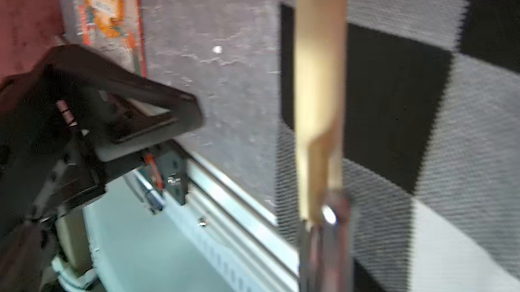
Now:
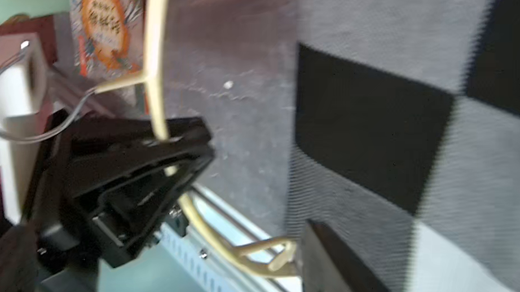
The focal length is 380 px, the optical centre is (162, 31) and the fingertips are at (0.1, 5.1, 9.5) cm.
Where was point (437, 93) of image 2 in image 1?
[430, 51]
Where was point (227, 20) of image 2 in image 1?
out of view
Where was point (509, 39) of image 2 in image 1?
out of view
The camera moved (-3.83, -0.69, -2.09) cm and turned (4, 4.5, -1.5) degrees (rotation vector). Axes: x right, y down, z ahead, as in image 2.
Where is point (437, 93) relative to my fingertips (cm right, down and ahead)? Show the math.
Match in image 1: (430, 51)
Lens distortion: small
Corrected for the turn = (430, 51) rotated by (-4, -4.5, 1.5) degrees = (388, 82)
Parallax in x = 388 - 437 = -49 px
Pixels from centre = 388 - 162 = 226 px
Depth = (focal length × move right - pixels from centre × move ahead) / parallax = (380 × (-3.83) - 226 × (-2.09)) / (-49) = (-1455.4 - (-472.34)) / (-49) = -983.06 / (-49) = 20.1 cm
Right of the camera ≈ 14.5 cm
Down from the camera ≈ 3.1 cm
Offset = (right, down, depth) - fingertips = (14.5, 3.1, 20.1) - (0.1, 5.1, 9.5) = (14.4, -2.0, 10.6) cm
Would the fingertips close on that exact spot? no
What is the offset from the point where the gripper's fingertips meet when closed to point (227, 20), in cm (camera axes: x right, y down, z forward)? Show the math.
Match in image 1: out of view, so can't triangulate
Depth by eye ≈ 32.5 cm
Right of the camera = (x - centre x) × depth / focal length = (227 - 162) × 32.5 / 380 = 5.6 cm
Down from the camera = (y - centre y) × depth / focal length = (20 - 31) × 32.5 / 380 = -0.9 cm
Offset = (right, down, depth) - fingertips = (5.6, -0.9, 32.5) - (0.1, 5.1, 9.5) = (5.5, -6.0, 23.0) cm
Would the fingertips close on that exact spot? no
